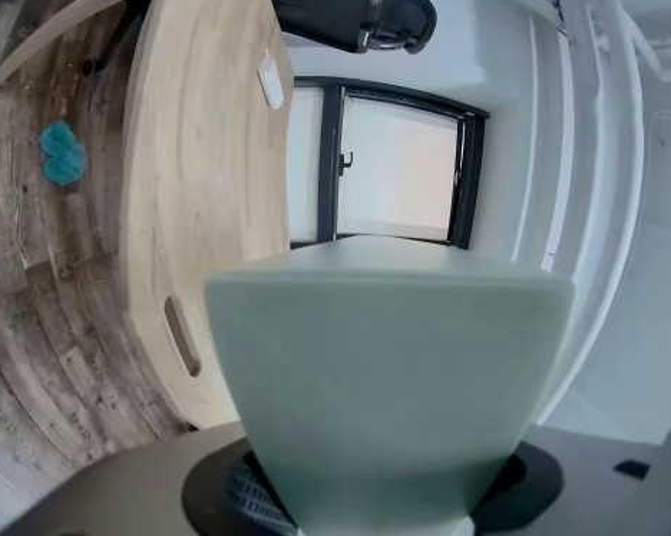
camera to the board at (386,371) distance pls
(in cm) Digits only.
4.5
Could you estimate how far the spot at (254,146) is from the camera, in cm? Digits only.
48.5
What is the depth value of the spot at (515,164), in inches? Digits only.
33.4
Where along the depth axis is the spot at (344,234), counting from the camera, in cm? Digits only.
121.6
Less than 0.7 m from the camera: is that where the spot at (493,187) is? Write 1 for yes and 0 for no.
0
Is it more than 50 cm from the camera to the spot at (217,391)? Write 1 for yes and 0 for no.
0
